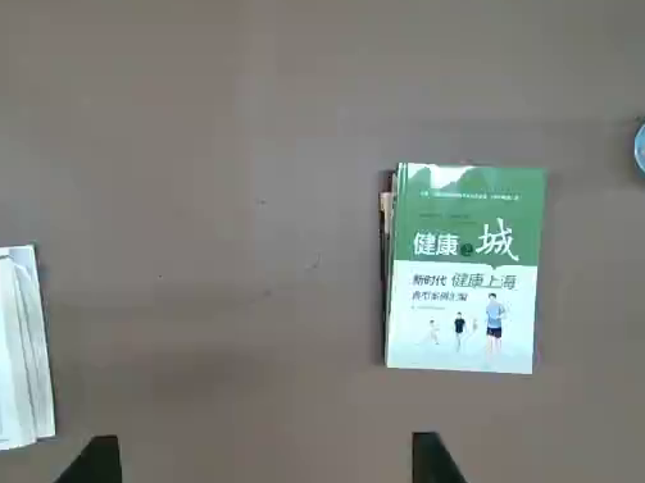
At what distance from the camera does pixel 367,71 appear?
approx. 613 mm

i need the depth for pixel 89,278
approx. 591 mm

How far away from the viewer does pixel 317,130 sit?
approx. 610 mm

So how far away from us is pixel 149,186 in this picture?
approx. 595 mm

